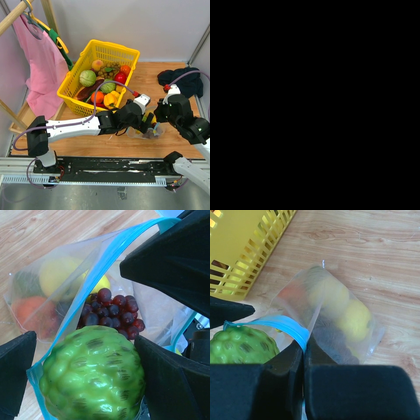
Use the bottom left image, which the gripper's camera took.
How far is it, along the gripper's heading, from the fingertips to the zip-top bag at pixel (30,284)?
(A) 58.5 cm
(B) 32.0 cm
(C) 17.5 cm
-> (C)
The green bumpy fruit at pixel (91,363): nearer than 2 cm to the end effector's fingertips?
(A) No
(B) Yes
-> (A)
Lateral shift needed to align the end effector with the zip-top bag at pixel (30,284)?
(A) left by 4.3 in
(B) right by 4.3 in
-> (A)
